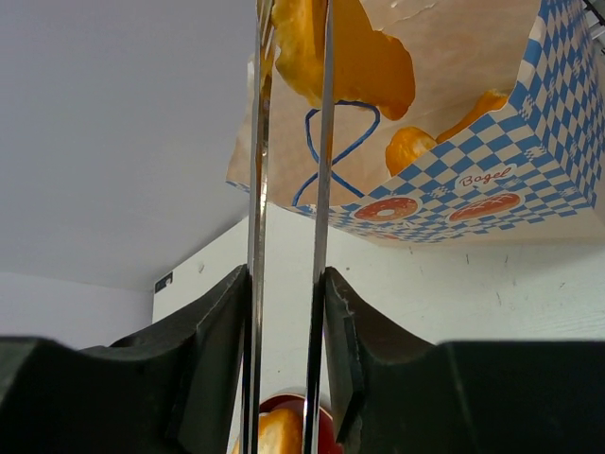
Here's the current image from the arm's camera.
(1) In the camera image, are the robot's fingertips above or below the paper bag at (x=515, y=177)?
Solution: The robot's fingertips appear below the paper bag at (x=515, y=177) in the camera image.
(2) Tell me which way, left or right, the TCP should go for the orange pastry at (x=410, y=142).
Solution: Easy: right.
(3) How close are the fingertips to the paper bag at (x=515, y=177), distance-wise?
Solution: 19.2cm in a straight line.
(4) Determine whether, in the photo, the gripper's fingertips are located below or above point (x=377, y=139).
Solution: The gripper's fingertips appear below point (x=377, y=139) in the photo.
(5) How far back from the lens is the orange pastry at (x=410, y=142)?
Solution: Roughly 39.8cm.
